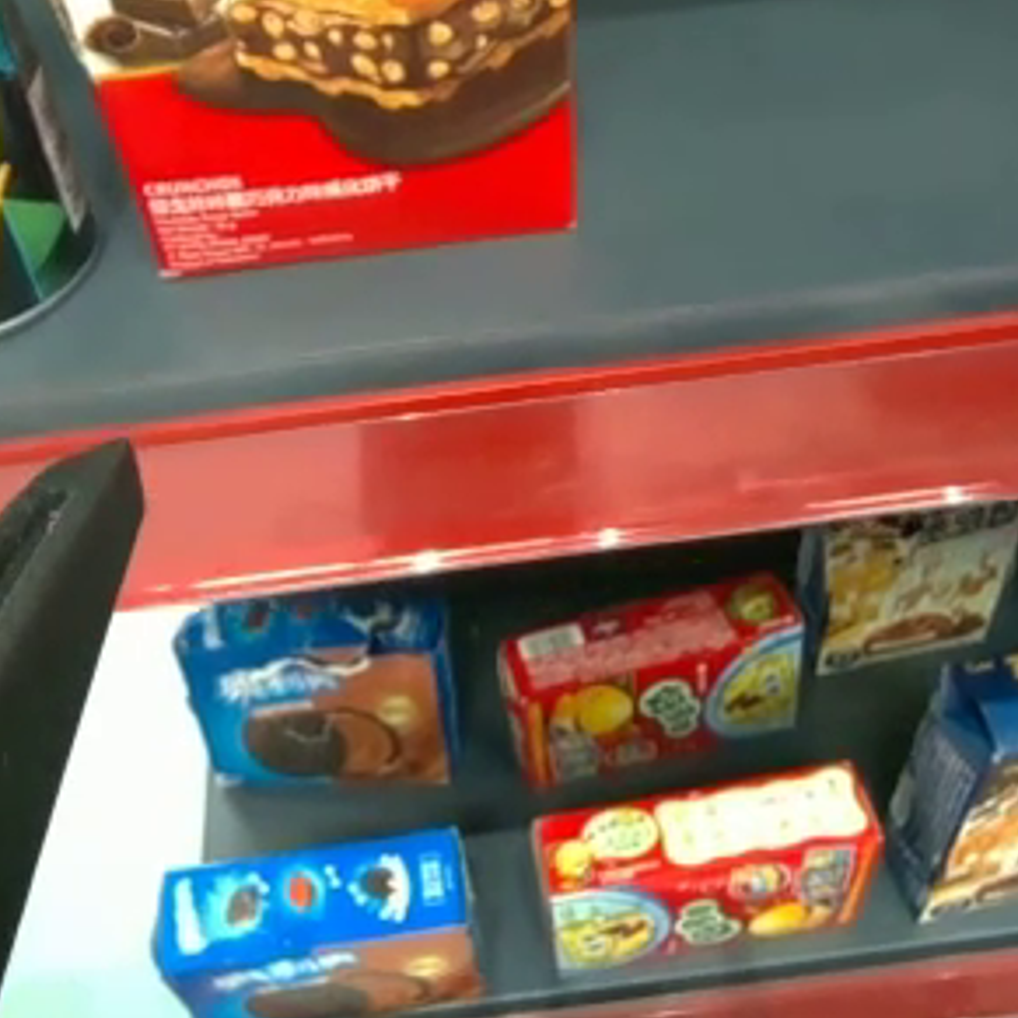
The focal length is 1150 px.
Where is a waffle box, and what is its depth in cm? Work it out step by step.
Location: (327, 50)
Opposite edges: (96, 94), (568, 94)
Size in the image = 568 − 96 = 472 px
True size ≈ 9.5 cm
Depth = focal length × true size / size in the image = 1150 × 9.5 / 472 = 23.1 cm
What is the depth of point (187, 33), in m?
0.220
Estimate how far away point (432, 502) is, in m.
0.242
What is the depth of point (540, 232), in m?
0.259
